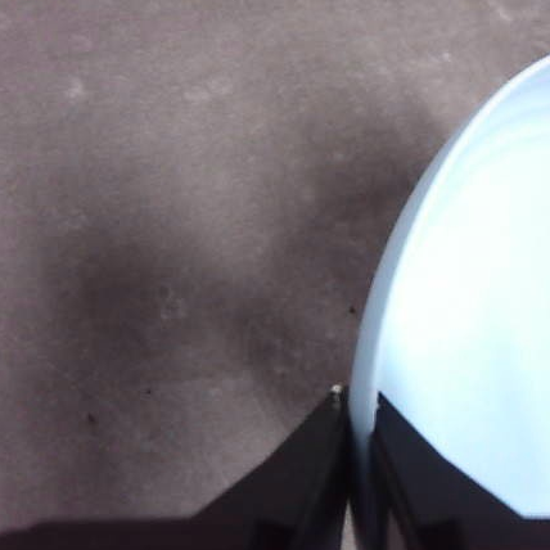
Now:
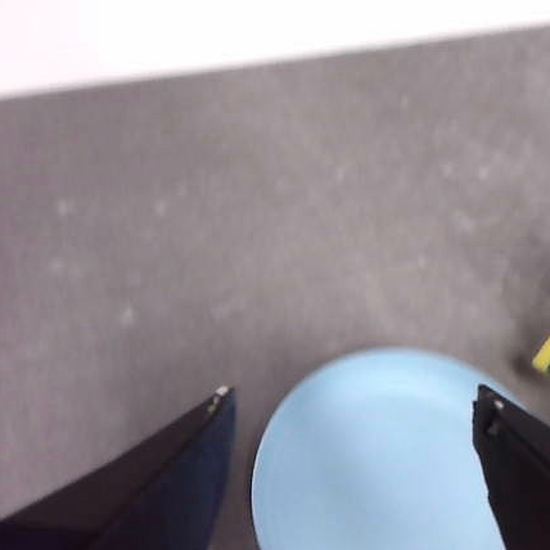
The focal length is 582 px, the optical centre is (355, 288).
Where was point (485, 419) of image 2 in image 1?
on the gripper
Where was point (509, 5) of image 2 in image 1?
out of view
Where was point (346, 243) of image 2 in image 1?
[357, 24]
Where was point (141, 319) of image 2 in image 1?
[97, 97]
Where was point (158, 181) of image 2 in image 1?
out of view
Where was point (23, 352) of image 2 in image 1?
out of view
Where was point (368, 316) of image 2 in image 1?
[381, 122]
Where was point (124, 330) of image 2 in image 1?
[75, 110]
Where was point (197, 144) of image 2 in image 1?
out of view
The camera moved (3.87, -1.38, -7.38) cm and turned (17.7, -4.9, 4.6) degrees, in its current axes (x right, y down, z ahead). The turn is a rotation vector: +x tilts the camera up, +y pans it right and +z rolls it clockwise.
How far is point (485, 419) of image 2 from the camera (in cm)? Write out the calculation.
Match in image 1: it moves with the camera, so can't triangulate
Depth by eye ≈ 12.6 cm
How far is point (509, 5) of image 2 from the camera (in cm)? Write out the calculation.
Match in image 1: out of view, so can't triangulate
Depth by eye ≈ 85.1 cm
